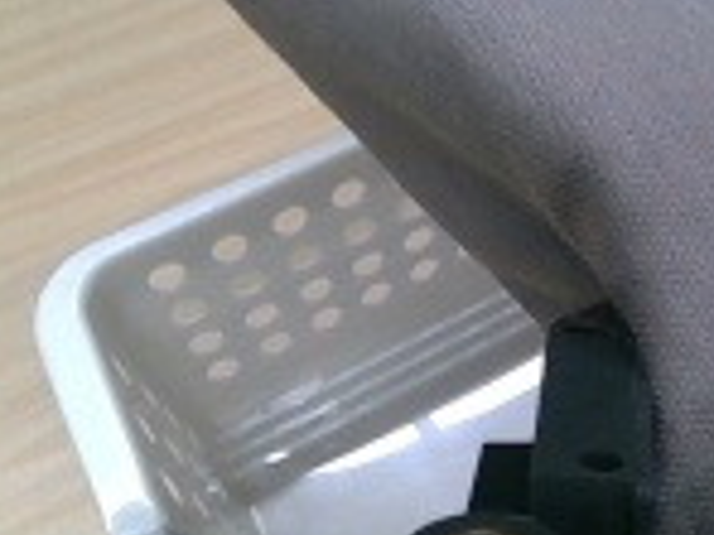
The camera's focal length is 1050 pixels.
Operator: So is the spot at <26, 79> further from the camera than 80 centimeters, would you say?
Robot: No.
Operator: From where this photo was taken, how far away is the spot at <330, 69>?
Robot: Close to 10.7 centimeters.
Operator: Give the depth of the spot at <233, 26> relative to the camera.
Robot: 38.1 centimeters, roughly.
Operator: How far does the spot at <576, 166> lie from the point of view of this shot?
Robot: Depth: 8.9 centimeters.
